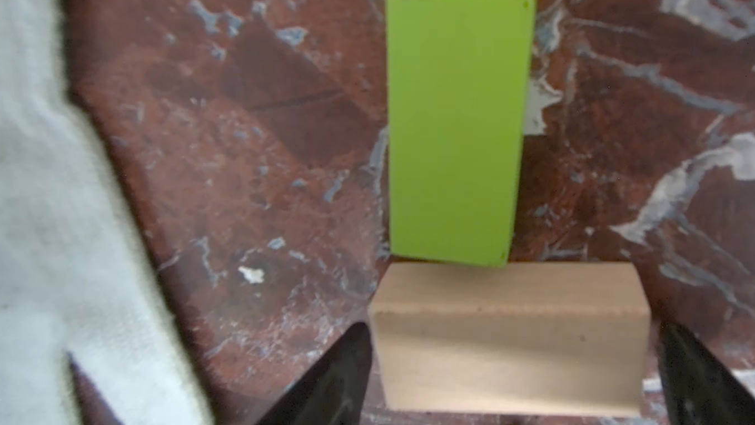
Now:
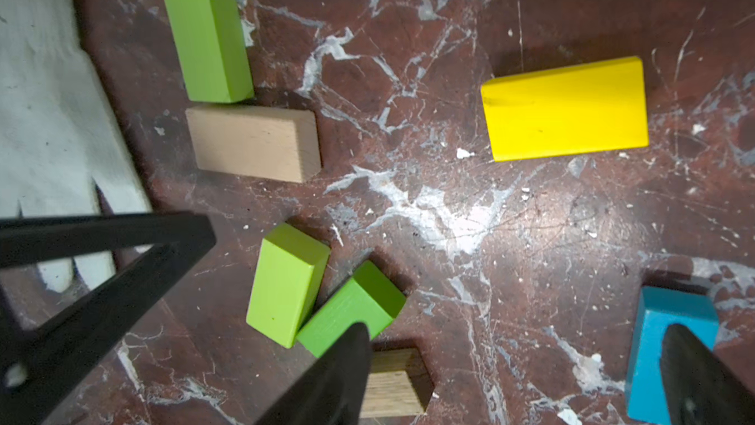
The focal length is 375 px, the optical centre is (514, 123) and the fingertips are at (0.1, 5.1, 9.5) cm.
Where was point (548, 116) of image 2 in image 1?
out of view
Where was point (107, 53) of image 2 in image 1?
[139, 114]
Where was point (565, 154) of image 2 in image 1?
out of view
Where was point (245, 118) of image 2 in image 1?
[531, 308]
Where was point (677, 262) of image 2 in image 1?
out of view
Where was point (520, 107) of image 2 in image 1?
out of view
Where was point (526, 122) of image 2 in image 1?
out of view
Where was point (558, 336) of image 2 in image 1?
out of view
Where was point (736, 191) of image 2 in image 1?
out of view
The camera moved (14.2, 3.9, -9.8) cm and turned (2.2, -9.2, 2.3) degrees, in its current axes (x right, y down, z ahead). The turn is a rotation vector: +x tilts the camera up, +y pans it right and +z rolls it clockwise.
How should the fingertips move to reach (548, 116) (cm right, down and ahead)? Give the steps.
In image 1: out of view, so can't triangulate
Estimated depth: about 14.3 cm
Right of the camera = (x - centre x) * depth / focal length = (548 - 514) * 14.3 / 375 = 1.3 cm
Down from the camera = (y - centre y) * depth / focal length = (116 - 123) * 14.3 / 375 = -0.3 cm
Offset = (right, down, depth) - fingertips = (1.3, -0.3, 14.3) - (0.1, 5.1, 9.5) = (1.2, -5.4, 4.8) cm
Between the fingers? no
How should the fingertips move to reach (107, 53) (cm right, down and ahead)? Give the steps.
In image 1: (139, 114)
Lens distortion: small
With the camera's turn undone = (139, 114) rotated by (-2.2, 9.2, -2.3) degrees = (244, 141)
Disparity in x = 244 - 107 = 137 px
Pixels from centre = 244 - 514 = -270 px
Depth = (focal length * move right - pixels from centre * move ahead) / disparity = (375 * 14.2 - (-270) * (-9.8)) / 137 = (5325 - 2646) / 137 = 2679 / 137 = 19.6 cm
Right of the camera: about -21.3 cm
Down from the camera: about -3.4 cm
Offset = (right, down, depth) - fingertips = (-21.3, -3.4, 19.6) - (0.1, 5.1, 9.5) = (-21.4, -8.5, 10.1) cm
Between the fingers? no
